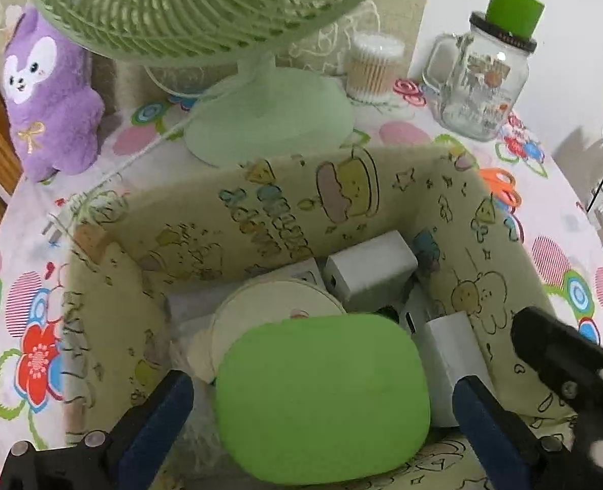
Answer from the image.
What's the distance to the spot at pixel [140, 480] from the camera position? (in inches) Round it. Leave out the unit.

2

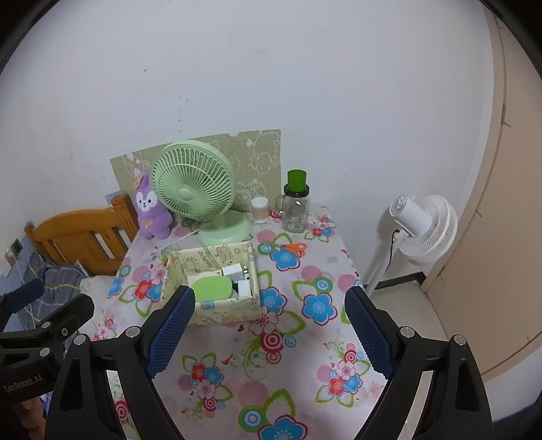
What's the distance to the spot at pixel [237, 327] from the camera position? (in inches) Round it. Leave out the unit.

16

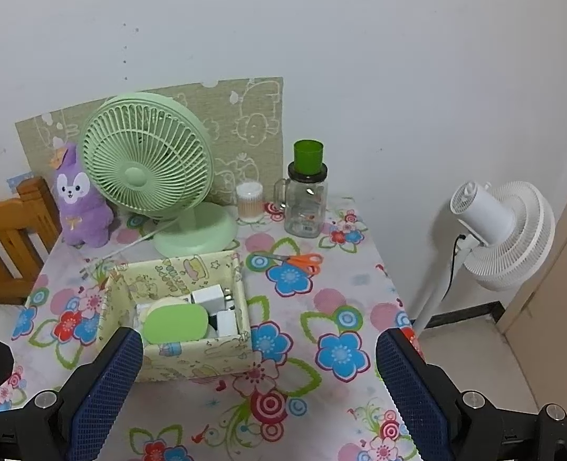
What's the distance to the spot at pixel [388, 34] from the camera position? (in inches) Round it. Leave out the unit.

21

